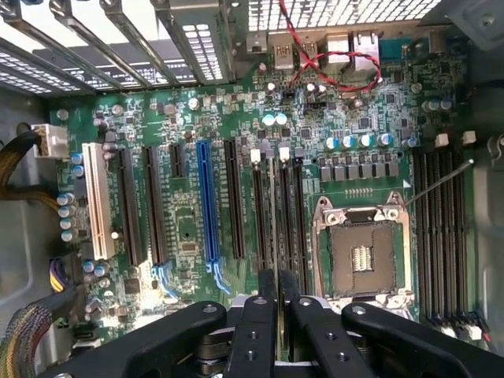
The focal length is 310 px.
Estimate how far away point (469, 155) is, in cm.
23.8
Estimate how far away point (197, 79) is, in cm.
22.0
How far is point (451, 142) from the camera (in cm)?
22.9
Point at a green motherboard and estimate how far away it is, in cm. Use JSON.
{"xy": [207, 213], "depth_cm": 23.7}
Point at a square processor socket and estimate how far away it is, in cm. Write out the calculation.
Pixel: (363, 247)
Edge pixels: (361, 225), (364, 295)
Apparent size = √((364 − 361)² + (295 − 225)²) = 70 px
True size ≈ 5.6 cm
Distance = focal length × true size / apparent size = 310 × 5.6 / 70 = 24.8 cm
